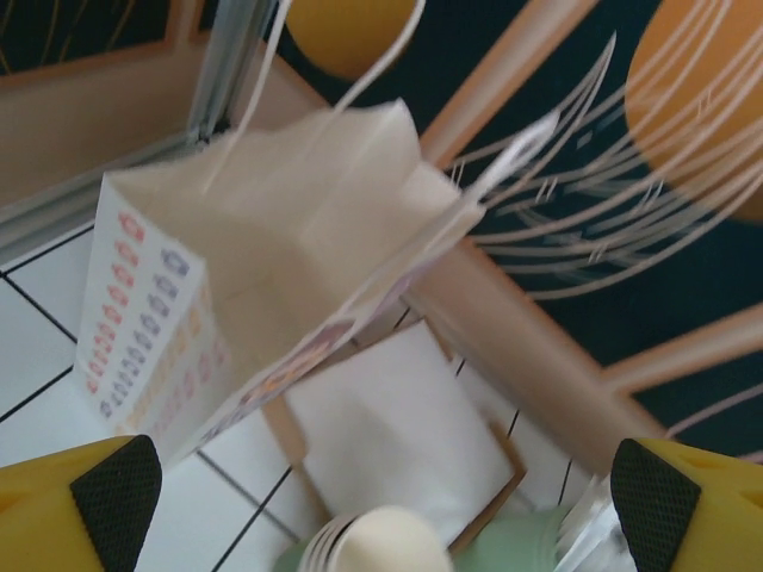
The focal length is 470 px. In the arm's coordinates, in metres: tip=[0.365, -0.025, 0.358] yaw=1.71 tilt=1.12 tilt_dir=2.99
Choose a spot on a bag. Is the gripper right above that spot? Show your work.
Bag: at (327, 185)
Going straight down, the gripper lands at: (142, 556)
Offset right in the picture ≈ 0.041 m
Offset up in the picture ≈ 0.230 m
Picture right, in the arm's axes = (cos(yaw), sin(yaw)) = (cos(1.71), sin(1.71)) = (-0.139, 0.990)
Picture up, in the arm's axes = (-sin(yaw), cos(yaw)) = (-0.990, -0.139)
Move = offset right * picture right + offset up * picture up = 0.041 * (-0.139, 0.990) + 0.230 * (-0.990, -0.139) = (-0.233, 0.009) m
New position = tip + move = (0.365, -0.025) + (-0.233, 0.009) = (0.132, -0.016) m
Distance to move = sqrt((-0.233)^2 + 0.009^2) = 0.233 m
Lined up (within 0.02 m)? 0.233 >= 0.02, so no
